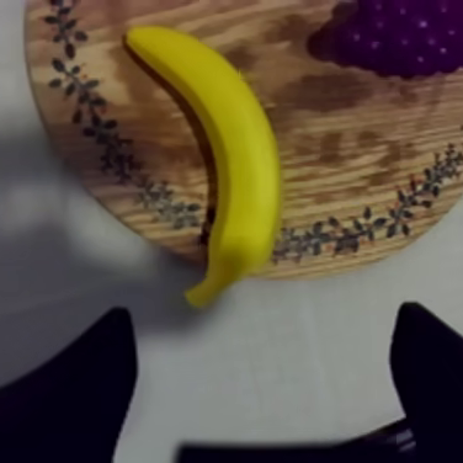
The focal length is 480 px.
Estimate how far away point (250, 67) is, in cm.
28.2
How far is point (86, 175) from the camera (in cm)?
25.7
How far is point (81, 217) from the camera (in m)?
0.268
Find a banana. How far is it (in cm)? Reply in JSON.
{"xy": [187, 63], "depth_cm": 25.2}
